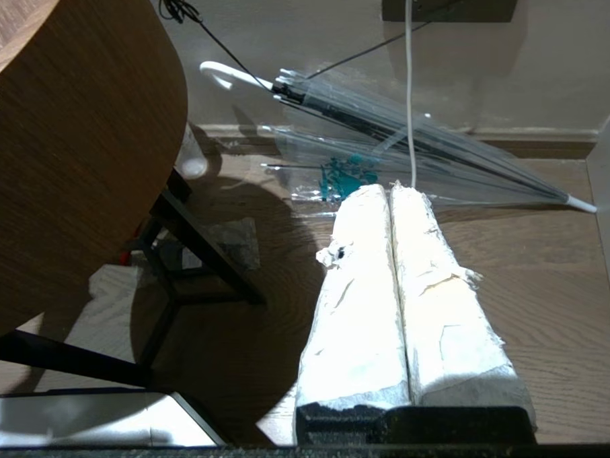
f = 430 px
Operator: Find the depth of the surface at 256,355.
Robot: 0.736 metres.
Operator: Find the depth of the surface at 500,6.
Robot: 0.526 metres.
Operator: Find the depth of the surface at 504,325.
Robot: 0.685 metres.
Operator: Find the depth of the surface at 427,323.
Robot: 0.076 metres.
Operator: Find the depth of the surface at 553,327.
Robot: 0.667 metres.
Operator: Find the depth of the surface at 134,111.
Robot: 0.320 metres.
